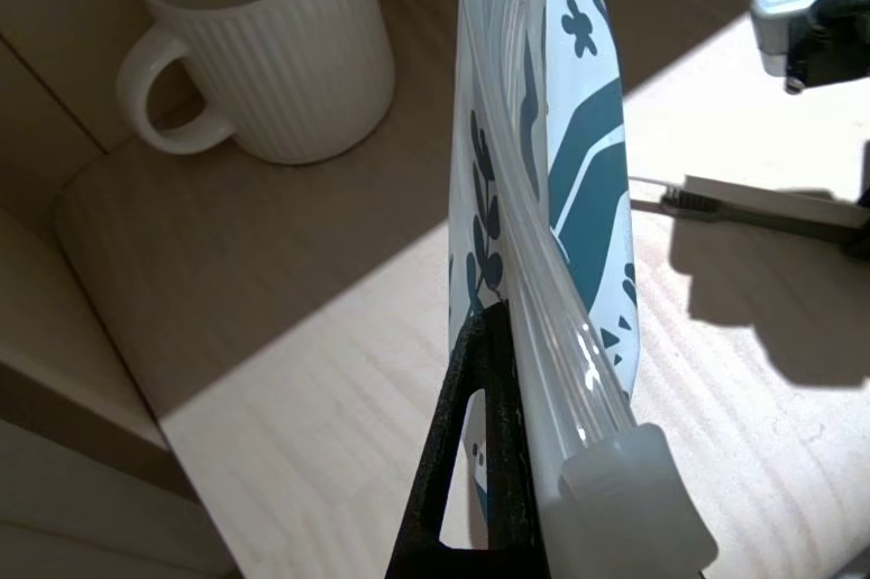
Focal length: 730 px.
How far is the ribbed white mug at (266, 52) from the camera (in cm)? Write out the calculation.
Actual size ~ 11.4 cm
Endpoints: (129, 52), (392, 52)
Apparent size = 392 - 129 = 263 px
Distance = focal length * actual size / apparent size = 730 * 11.4 / 263 = 31.6 cm
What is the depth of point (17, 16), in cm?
31.1
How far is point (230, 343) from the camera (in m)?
0.326
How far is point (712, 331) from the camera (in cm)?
29.7
